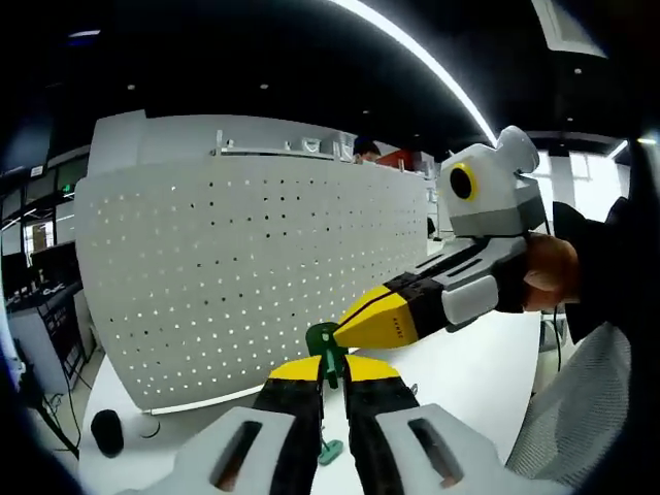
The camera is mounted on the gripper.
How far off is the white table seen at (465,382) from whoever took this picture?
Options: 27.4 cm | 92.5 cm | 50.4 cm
27.4 cm
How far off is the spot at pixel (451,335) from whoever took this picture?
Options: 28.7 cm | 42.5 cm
42.5 cm
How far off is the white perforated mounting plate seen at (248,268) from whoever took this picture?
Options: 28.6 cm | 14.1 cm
28.6 cm
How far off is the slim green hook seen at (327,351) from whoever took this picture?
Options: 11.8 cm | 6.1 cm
11.8 cm
